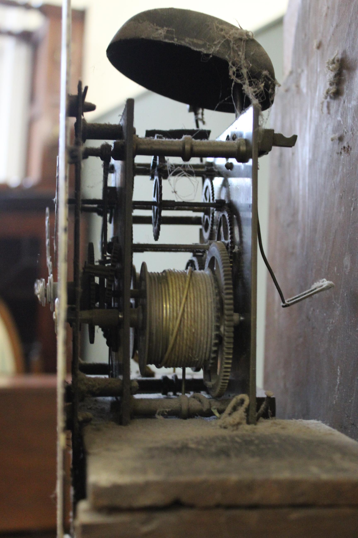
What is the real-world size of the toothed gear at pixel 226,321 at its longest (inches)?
~2.9 in

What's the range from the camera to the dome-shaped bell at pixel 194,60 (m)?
~0.475 m

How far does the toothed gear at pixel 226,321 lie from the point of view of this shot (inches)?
~15.9 in

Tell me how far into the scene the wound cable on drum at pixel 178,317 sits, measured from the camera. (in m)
~0.410 m

